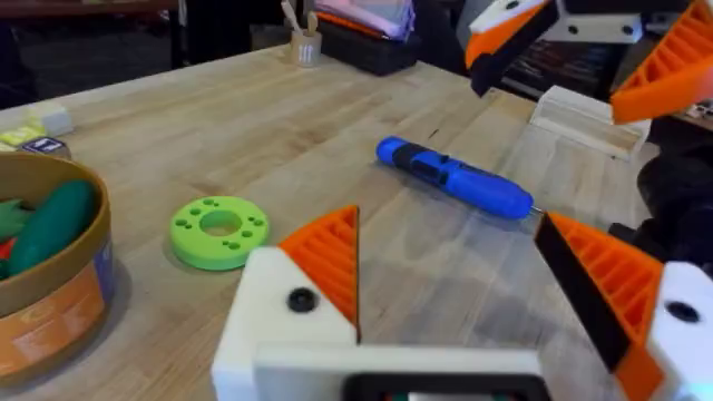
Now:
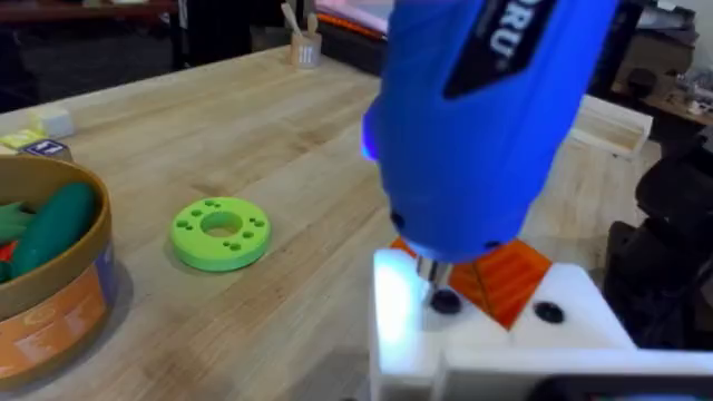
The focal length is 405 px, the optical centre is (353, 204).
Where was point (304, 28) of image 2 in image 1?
[304, 27]
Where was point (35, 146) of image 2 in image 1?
[33, 143]
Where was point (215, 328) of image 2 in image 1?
[214, 326]
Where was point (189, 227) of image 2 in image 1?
[188, 226]
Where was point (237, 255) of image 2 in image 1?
[236, 254]
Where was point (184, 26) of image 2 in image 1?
[183, 23]
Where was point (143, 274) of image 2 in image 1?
[141, 272]
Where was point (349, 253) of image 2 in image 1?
hidden
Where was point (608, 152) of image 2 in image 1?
[607, 153]
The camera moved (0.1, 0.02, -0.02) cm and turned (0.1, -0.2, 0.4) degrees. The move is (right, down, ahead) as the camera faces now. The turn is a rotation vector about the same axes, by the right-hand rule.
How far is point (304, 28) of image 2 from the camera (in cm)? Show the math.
In image 1: (304, 27)
Lens distortion: small
Corrected for the turn = (304, 27) rotated by (-0.1, 0.2, -0.4) degrees = (304, 28)
Shift in x = 304 - 304 = 0 px, too small to triangulate
Depth: about 87.0 cm
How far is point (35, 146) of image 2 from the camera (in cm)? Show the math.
In image 1: (33, 143)
Lens distortion: small
Corrected for the turn = (33, 143) rotated by (-0.1, 0.2, -0.4) degrees = (35, 146)
Shift in x = 35 - 35 = 0 px, too small to triangulate
Depth: about 41.3 cm
